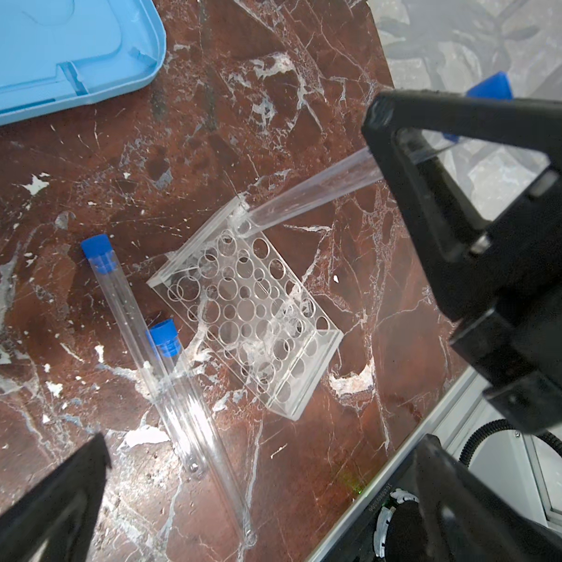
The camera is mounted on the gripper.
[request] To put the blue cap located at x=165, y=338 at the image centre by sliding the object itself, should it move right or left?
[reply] Right
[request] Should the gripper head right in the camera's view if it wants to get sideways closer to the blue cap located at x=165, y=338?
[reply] No
